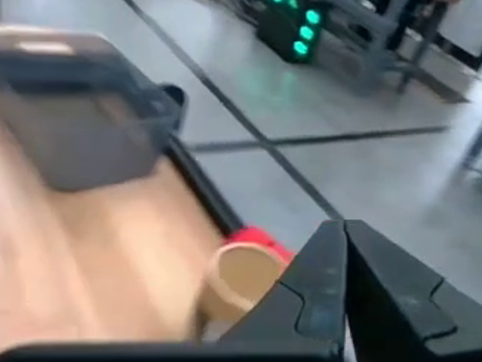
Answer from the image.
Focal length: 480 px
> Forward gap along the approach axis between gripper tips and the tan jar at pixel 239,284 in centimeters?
18.2
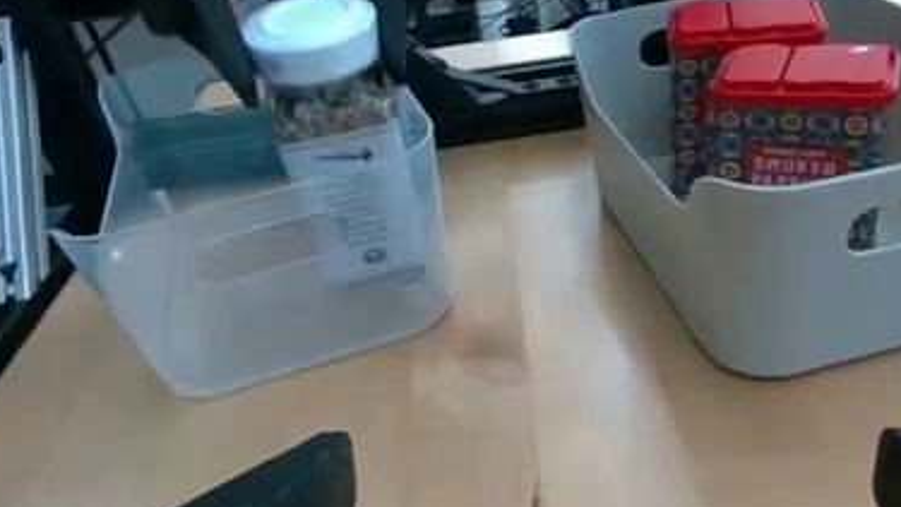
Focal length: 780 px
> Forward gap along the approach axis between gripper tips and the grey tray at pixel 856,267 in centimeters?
15.1
